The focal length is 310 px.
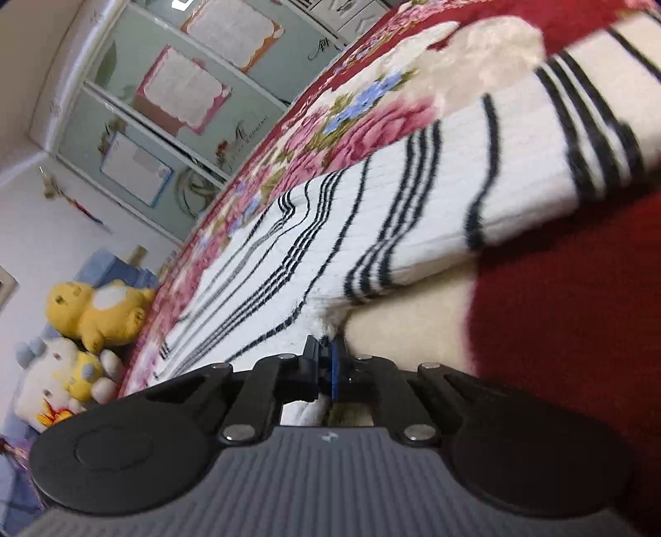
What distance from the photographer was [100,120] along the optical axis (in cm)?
171.0

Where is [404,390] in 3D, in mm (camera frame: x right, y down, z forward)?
(19, 32, 75)

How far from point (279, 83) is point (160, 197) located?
1.319 m

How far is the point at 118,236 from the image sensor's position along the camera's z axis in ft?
6.656

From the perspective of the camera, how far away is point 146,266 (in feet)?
6.920

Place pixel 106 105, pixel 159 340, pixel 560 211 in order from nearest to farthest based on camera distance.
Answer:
1. pixel 560 211
2. pixel 159 340
3. pixel 106 105

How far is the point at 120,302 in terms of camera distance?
4.067ft

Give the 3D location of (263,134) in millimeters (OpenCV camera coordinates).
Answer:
(-487, -966, 2024)

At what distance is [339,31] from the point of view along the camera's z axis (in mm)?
1586

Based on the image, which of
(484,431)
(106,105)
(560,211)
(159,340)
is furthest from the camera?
(106,105)

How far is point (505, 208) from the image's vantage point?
90 mm

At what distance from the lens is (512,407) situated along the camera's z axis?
61 millimetres

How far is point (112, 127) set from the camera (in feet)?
5.816

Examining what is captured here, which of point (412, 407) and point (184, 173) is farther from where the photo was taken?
point (184, 173)

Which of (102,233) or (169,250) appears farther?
(169,250)

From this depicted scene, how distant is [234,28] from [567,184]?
2261 millimetres

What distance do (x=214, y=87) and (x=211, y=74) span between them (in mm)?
101

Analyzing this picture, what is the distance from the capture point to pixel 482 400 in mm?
66

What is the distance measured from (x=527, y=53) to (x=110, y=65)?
102.85 inches

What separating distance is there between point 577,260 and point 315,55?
2.191 meters

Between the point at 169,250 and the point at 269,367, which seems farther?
the point at 169,250

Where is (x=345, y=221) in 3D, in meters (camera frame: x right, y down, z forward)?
(0.008, -0.029, 0.184)

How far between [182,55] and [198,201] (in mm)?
1180
